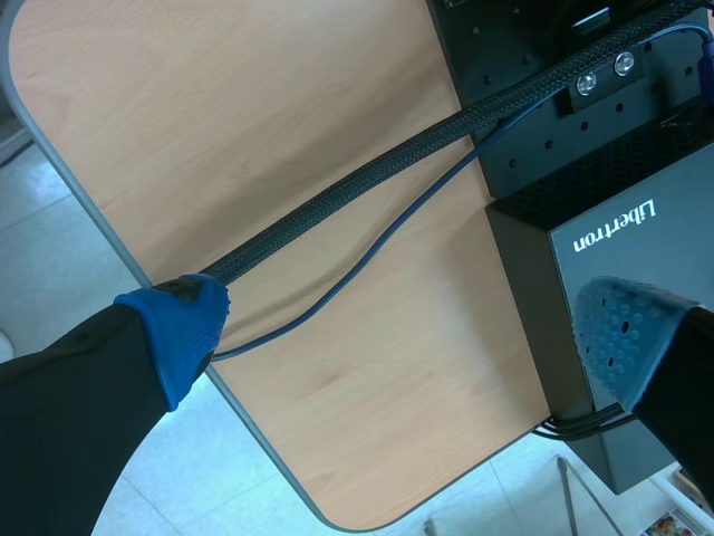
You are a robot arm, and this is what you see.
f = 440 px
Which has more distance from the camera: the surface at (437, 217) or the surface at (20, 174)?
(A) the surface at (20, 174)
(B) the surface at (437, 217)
(A)
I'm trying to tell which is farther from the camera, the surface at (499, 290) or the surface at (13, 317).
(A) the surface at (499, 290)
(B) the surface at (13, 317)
(B)
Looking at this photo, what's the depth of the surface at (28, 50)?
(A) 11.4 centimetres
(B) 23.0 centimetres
(B)
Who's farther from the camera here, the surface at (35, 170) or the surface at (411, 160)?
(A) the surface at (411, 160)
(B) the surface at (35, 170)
(B)
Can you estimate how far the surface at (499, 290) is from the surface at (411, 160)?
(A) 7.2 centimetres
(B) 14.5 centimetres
(B)
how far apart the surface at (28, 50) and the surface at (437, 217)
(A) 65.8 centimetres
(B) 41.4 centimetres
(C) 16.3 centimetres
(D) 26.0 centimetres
(D)
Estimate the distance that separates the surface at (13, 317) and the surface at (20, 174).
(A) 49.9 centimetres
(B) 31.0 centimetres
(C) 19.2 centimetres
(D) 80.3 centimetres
(B)
